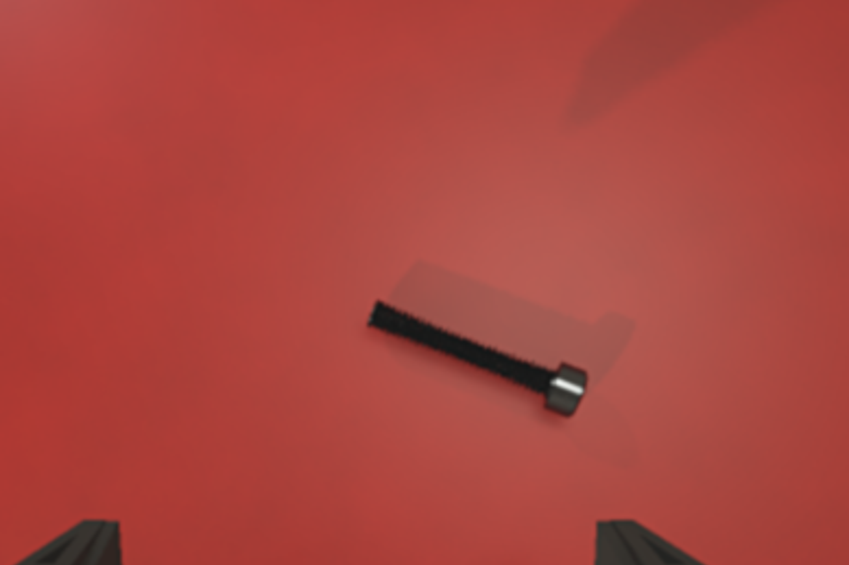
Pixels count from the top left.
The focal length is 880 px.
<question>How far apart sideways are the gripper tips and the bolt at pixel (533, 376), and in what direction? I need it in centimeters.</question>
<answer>right by 4.3</answer>
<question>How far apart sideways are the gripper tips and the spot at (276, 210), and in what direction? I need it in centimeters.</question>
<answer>left by 2.1</answer>
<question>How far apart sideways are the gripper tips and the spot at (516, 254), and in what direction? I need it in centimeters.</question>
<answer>right by 4.1</answer>
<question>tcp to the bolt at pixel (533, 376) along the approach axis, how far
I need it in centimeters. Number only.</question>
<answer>7.0</answer>
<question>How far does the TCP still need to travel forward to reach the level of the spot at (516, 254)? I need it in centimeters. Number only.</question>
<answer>9.1</answer>
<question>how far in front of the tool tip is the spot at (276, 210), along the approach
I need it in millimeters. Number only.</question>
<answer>101</answer>
